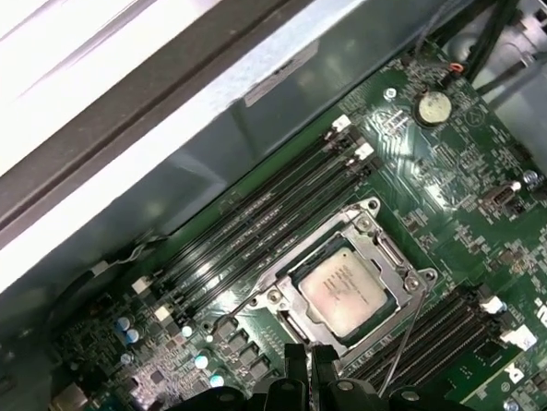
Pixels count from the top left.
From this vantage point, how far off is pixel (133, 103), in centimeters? 7.6
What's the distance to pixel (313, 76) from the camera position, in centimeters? 14.6
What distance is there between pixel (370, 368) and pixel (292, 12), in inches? 8.1
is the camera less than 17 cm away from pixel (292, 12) Yes
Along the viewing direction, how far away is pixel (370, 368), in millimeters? 219
